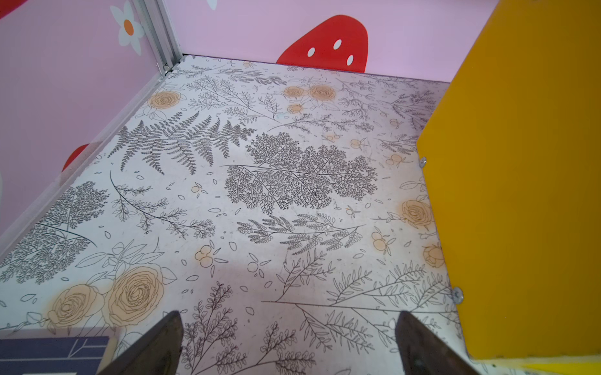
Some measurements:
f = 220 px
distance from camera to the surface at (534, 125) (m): 0.126
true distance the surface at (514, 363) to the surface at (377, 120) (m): 0.237
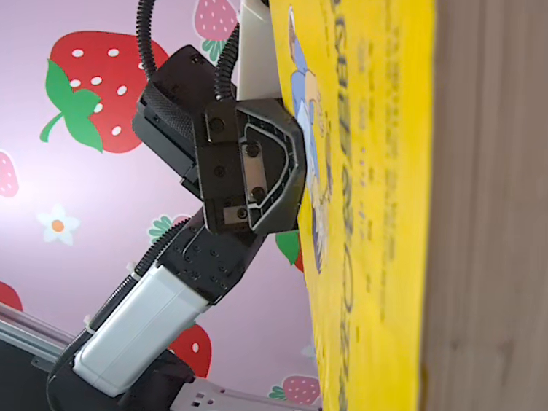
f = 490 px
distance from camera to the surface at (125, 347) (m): 0.485
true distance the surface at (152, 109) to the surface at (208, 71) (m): 0.044
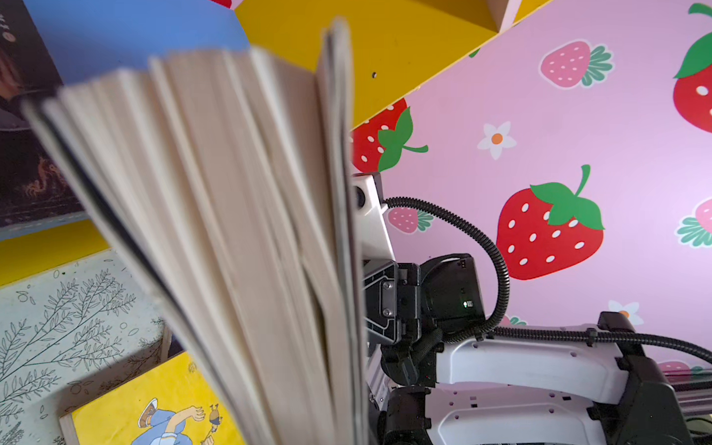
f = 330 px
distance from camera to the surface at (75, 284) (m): 0.282
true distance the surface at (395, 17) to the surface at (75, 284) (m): 0.409
